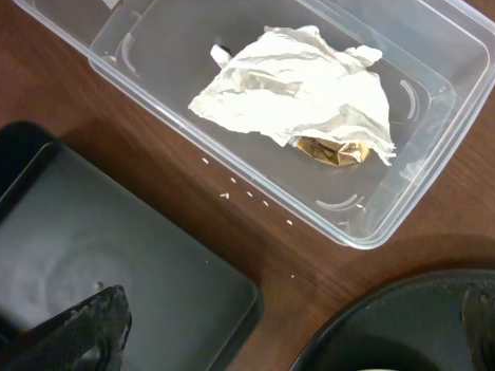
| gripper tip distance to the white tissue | 8.9 inches |
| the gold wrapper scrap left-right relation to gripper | Right |
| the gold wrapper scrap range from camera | 11.8 inches |
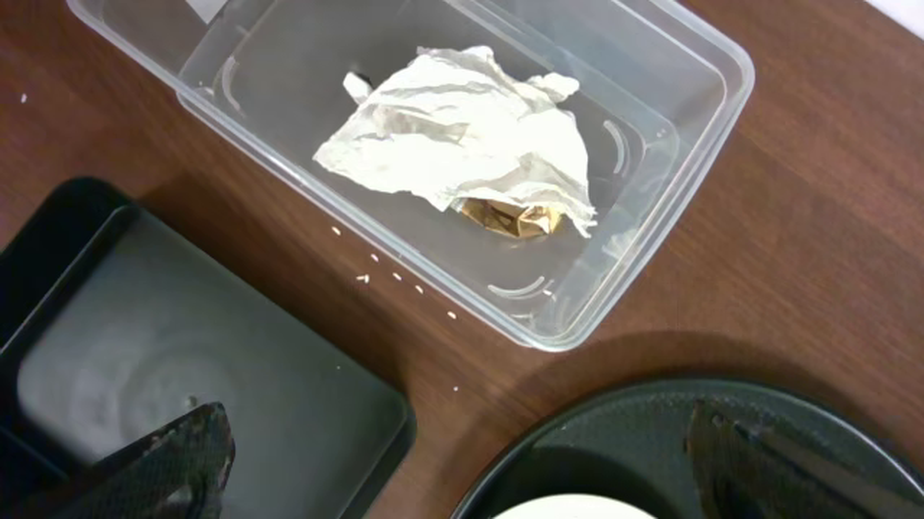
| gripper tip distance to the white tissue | 8.9 inches |
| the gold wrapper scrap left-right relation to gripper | Right |
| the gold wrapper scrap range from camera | 11.8 inches |
